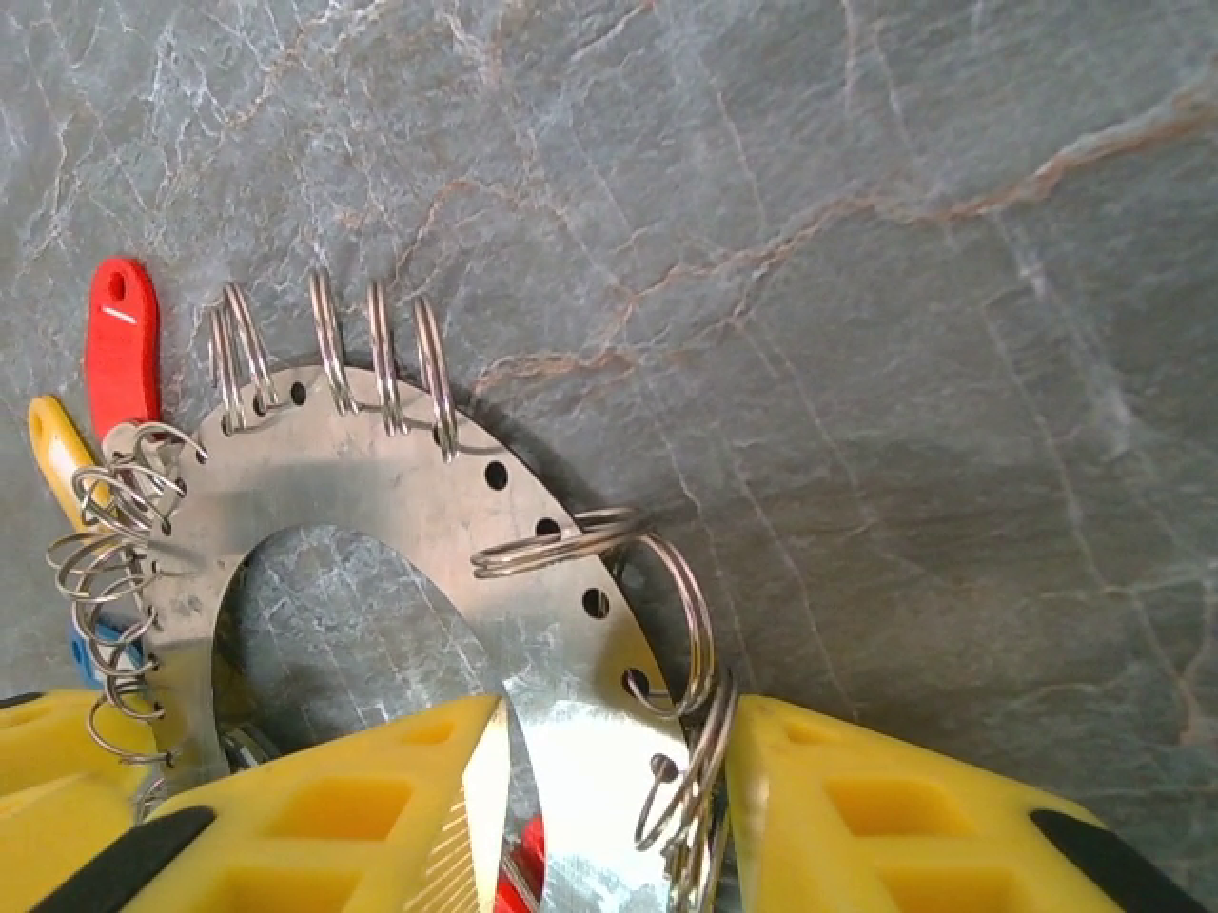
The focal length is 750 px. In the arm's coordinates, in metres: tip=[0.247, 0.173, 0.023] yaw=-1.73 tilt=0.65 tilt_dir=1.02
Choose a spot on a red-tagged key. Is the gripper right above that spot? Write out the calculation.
Red-tagged key: at (120, 343)
Where the gripper would land: (647, 706)
Offset right in the image ≈ -0.129 m
Offset up in the image ≈ 0.042 m
Image right, in the arm's axes = (cos(yaw), sin(yaw)) = (cos(-1.73), sin(-1.73)) = (-0.159, -0.987)
Image up, in the arm's axes = (-sin(yaw), cos(yaw)) = (0.987, -0.159)
Move = offset right × image right + offset up × image up = -0.129 × (-0.159, -0.987) + 0.042 × (0.987, -0.159) = (0.062, 0.121) m
New position = tip + move = (0.247, 0.173) + (0.062, 0.121) = (0.309, 0.294) m
Length of the move = √(0.062² + 0.121²) = 0.136 m
Lined up (within 0.02 m)? 0.136 ≥ 0.02, so no
